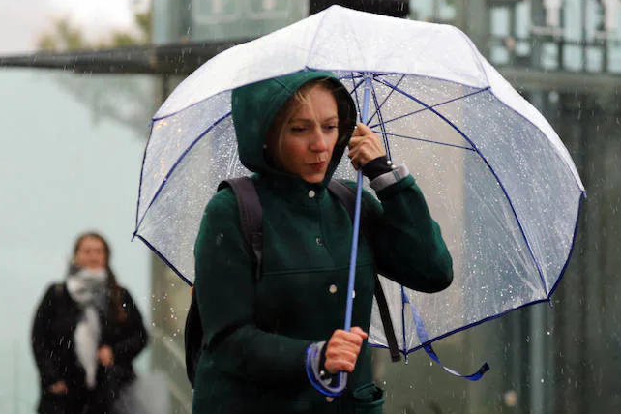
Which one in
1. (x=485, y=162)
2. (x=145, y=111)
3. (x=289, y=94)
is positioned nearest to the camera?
(x=289, y=94)

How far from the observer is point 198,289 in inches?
230

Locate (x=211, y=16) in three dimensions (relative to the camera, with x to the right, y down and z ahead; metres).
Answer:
(-0.71, -1.36, 17.86)

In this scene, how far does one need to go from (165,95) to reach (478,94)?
34.3ft

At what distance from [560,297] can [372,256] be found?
1226cm

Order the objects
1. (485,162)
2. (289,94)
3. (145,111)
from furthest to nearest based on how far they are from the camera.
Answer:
(145,111) > (485,162) > (289,94)

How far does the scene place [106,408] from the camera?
15721 millimetres

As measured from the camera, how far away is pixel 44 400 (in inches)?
620

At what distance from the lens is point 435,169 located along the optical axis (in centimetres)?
744

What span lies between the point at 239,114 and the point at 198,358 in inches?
24.4

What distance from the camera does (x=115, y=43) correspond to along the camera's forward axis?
960 inches

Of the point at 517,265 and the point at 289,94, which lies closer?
the point at 289,94

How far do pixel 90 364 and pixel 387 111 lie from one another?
27.5ft

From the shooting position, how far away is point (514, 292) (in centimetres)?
696

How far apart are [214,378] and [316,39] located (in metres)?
0.84

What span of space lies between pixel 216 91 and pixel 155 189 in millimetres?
1114

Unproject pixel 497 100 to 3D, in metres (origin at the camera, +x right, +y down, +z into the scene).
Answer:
(0.51, -0.29, 6.75)

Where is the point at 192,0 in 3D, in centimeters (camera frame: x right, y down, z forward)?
(-85, -148, 1791)

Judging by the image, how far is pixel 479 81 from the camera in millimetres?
5666

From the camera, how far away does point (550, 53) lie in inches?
714

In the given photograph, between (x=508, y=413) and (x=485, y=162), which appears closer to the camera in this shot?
(x=485, y=162)

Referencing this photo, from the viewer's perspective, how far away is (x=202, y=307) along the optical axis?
5819 millimetres
